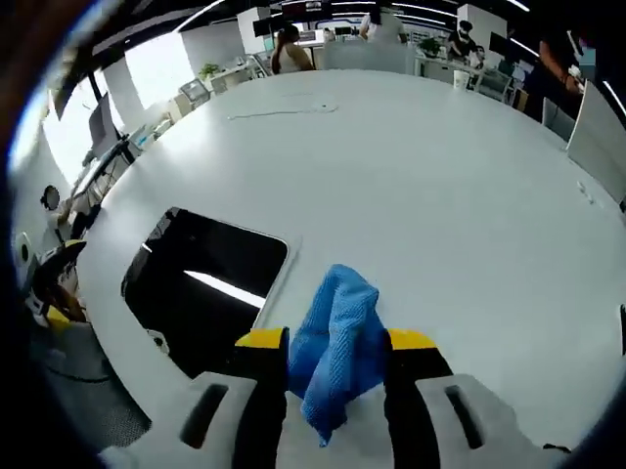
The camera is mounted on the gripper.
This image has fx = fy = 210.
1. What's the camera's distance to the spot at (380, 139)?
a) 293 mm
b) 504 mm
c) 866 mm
a) 293 mm
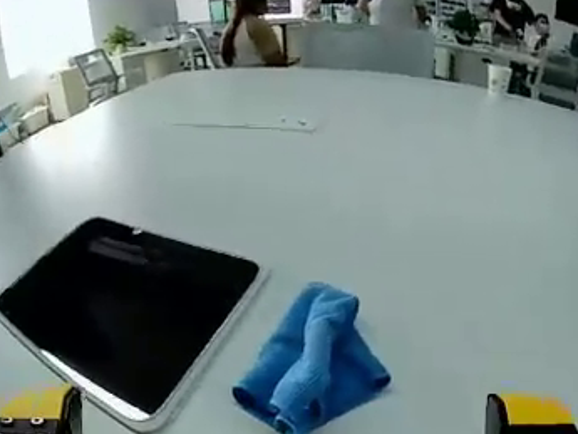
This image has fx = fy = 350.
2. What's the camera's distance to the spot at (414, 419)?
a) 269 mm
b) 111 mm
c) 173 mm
c) 173 mm
